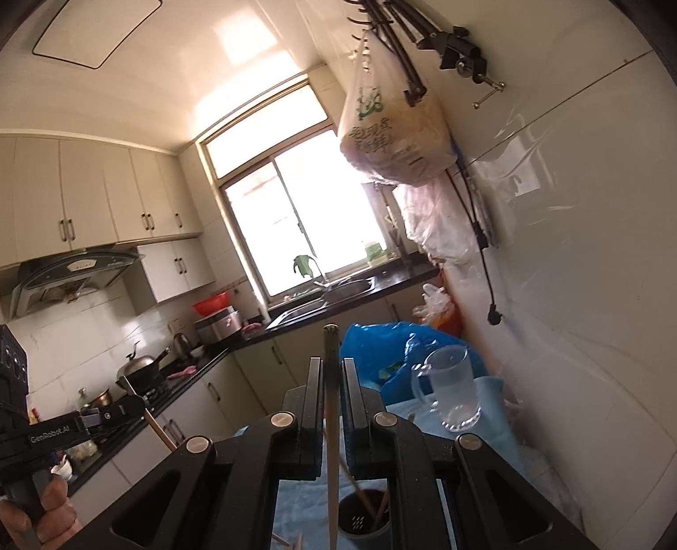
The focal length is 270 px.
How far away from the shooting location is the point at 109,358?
1222 mm

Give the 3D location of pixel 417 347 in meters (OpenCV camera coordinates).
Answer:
(0.221, 0.199, 0.716)

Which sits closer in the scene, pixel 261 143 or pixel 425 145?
pixel 425 145

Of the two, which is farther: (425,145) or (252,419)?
(252,419)

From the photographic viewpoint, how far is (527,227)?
340 millimetres

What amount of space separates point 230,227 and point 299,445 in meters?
2.352

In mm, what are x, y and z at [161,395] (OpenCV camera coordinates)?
(-938, 627, 1118)

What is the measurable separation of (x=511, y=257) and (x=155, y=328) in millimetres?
2198

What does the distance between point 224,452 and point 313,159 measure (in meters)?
2.229

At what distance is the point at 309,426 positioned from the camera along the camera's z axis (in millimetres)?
79

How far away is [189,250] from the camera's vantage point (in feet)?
6.634

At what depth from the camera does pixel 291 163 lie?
2.091 meters

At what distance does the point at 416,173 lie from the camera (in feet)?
1.636

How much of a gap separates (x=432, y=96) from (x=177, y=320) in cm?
228.3

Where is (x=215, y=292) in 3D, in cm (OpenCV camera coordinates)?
(-109.6, 14.1, 226.6)

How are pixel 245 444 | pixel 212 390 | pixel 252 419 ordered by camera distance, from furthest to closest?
pixel 252 419 > pixel 212 390 > pixel 245 444

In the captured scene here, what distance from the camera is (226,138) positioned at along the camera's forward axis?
7.029 feet

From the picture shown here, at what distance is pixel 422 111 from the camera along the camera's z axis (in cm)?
42.6

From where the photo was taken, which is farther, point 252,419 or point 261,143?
point 261,143

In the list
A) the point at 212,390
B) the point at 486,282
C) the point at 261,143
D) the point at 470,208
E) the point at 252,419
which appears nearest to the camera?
the point at 470,208

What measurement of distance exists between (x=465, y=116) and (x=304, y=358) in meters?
1.550

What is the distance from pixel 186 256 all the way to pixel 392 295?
1.635m

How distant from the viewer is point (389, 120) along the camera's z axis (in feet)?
1.458
